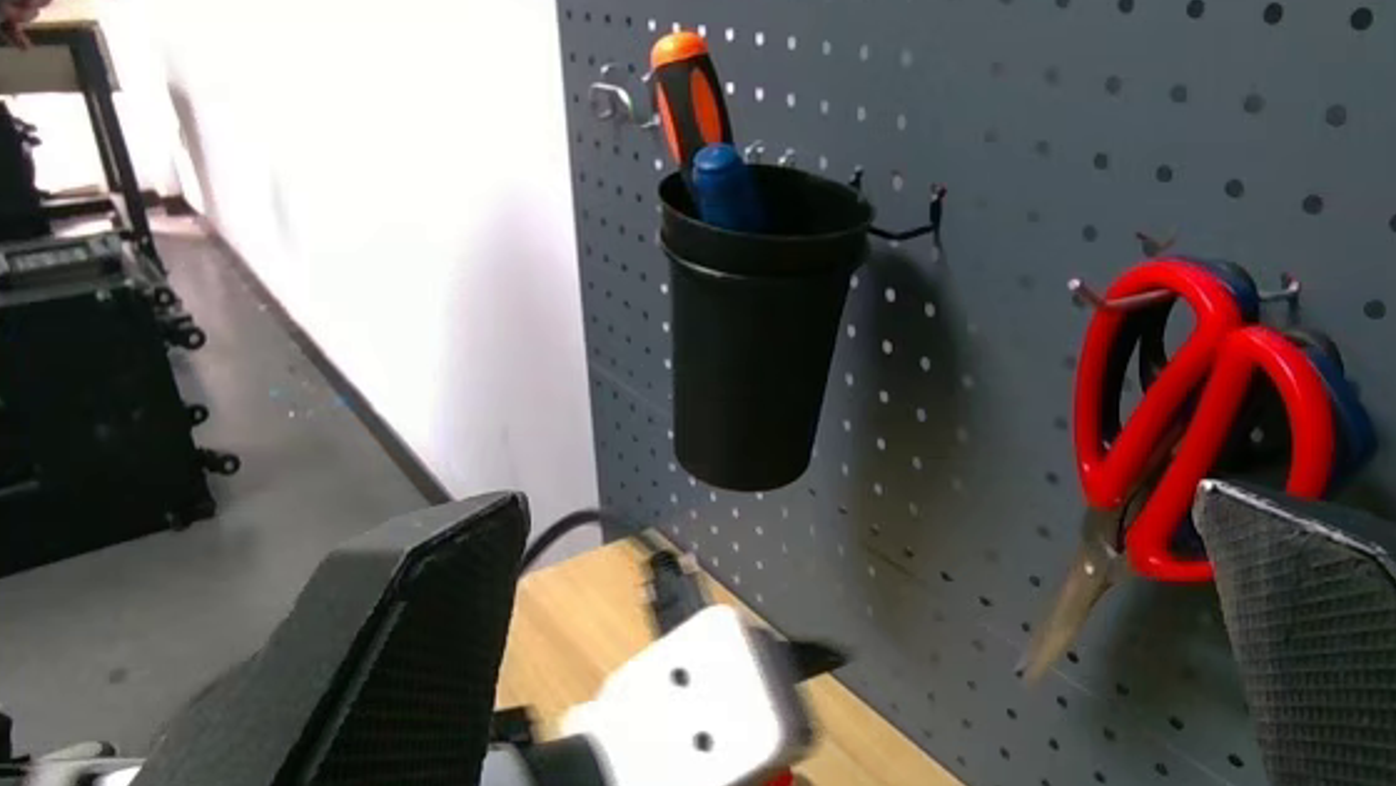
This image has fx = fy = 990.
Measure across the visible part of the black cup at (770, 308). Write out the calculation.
True span ≈ 13.1 cm
Opposite edges: (763, 165), (780, 484)
Span in the image = √((780 - 763)² + (484 - 165)²) = 319 px
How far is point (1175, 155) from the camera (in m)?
0.309
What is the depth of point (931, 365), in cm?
42.6
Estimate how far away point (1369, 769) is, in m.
0.075
